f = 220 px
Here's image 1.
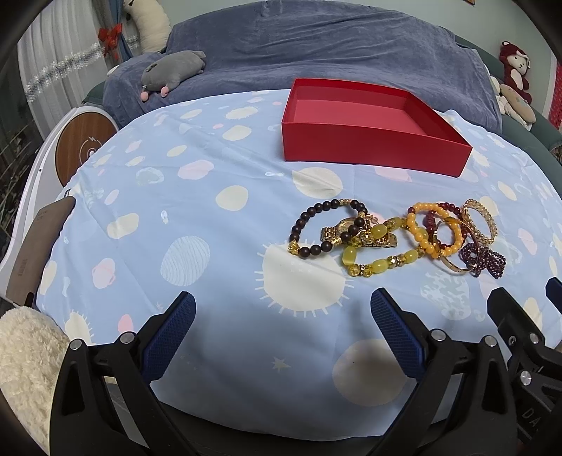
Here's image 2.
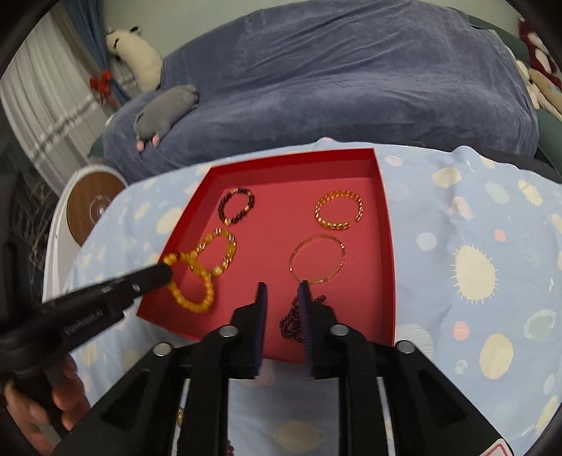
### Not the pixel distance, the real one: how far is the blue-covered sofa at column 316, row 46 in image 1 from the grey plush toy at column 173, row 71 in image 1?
31.5 in

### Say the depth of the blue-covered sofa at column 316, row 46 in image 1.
35.1 in

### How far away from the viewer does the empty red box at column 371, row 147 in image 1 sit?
8.3 in

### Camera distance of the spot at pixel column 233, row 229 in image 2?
11.3 in

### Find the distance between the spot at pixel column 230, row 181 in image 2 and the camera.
13.1 in

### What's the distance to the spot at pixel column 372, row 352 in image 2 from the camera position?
2.5 in

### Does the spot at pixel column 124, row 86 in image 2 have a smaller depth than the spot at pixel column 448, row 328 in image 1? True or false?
False

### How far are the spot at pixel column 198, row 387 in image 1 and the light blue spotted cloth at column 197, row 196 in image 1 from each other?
7.0 in

